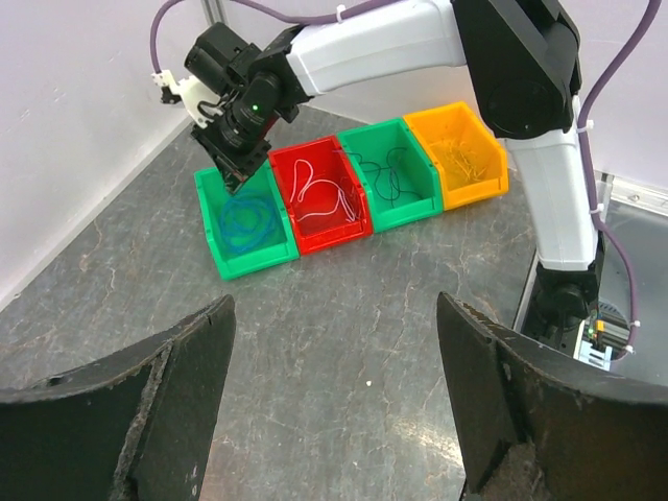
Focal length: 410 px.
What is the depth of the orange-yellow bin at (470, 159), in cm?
73.6
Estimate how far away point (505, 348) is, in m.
0.094
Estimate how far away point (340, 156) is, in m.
0.664
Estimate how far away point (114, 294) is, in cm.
63.1
